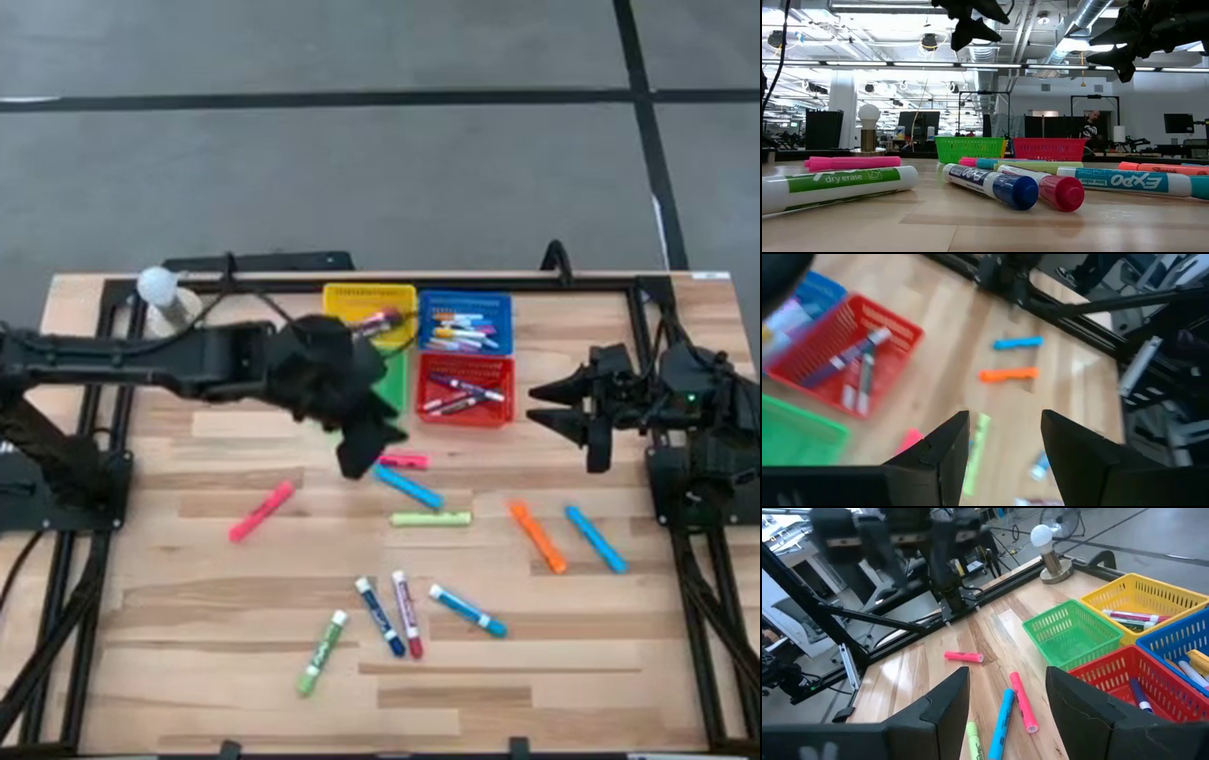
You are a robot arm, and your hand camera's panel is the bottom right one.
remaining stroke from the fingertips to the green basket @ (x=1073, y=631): 33.0 centimeters
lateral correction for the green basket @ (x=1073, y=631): right 16.3 centimeters
